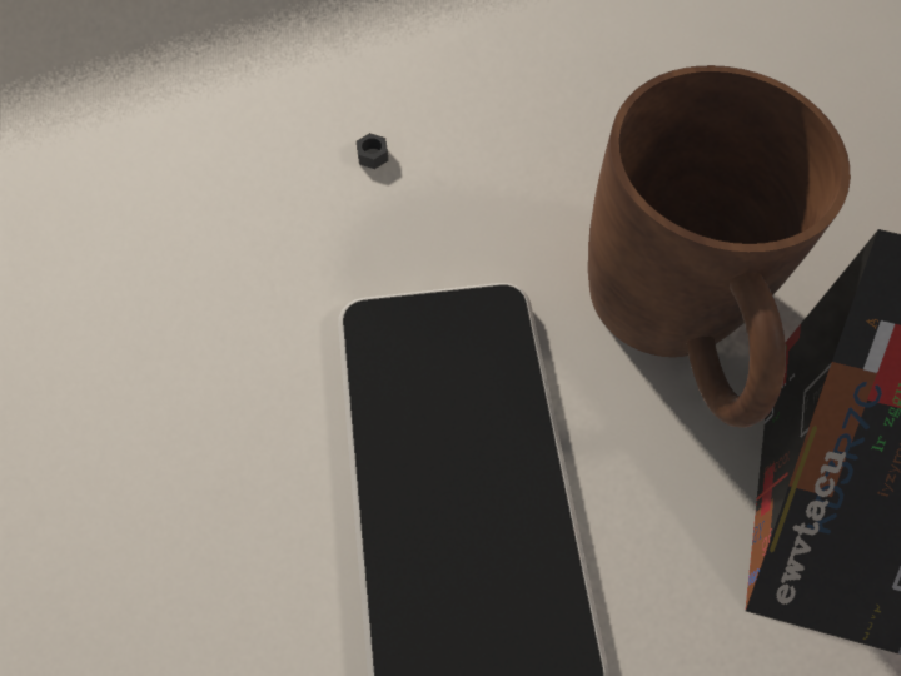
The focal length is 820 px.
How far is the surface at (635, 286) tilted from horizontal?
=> 87°
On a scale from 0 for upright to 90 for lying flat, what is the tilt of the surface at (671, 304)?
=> 3°
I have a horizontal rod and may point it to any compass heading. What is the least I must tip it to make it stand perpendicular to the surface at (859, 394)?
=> 48°
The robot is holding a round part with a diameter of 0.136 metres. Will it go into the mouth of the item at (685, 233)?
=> no
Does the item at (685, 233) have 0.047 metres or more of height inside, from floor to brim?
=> yes
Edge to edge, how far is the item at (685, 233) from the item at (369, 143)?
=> 0.096 metres
